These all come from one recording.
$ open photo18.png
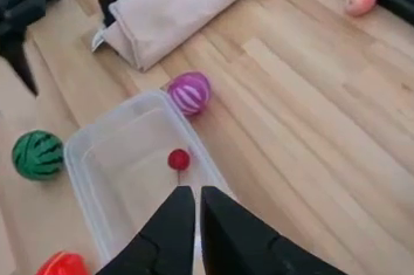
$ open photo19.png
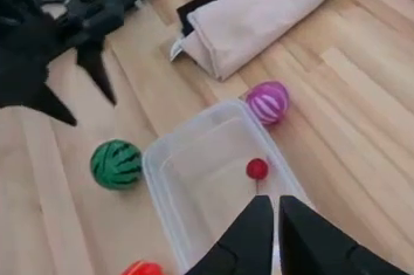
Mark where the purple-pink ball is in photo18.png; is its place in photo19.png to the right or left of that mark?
right
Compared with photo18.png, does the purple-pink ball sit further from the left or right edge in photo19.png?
left
